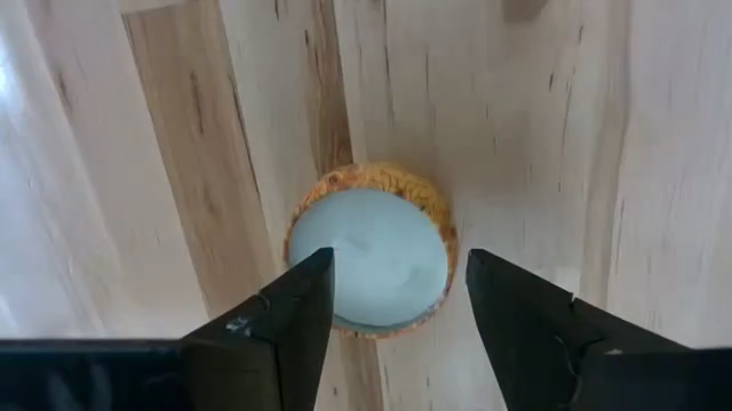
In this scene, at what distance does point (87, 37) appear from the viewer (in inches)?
6.07

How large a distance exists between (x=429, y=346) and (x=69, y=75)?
0.20 metres

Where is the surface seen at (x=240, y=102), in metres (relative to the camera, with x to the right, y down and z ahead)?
(-0.053, -0.044, 0.152)

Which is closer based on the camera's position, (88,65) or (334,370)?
(88,65)

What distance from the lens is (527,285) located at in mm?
80

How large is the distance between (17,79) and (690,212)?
28.7cm

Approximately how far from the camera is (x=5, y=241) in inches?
8.04

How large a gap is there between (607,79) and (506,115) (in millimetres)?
35

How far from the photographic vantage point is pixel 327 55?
139 mm

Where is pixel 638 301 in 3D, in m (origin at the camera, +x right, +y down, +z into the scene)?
(0.111, 0.039, 0.151)

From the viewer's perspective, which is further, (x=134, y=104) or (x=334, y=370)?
(x=334, y=370)

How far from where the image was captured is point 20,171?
186mm

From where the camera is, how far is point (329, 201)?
11.6 centimetres

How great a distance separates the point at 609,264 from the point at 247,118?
0.521 ft

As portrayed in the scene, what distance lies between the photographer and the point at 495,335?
0.09 m

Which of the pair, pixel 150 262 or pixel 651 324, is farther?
pixel 150 262

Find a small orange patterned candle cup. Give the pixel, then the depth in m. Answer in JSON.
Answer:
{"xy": [372, 247], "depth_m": 0.120}

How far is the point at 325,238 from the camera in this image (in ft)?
0.40
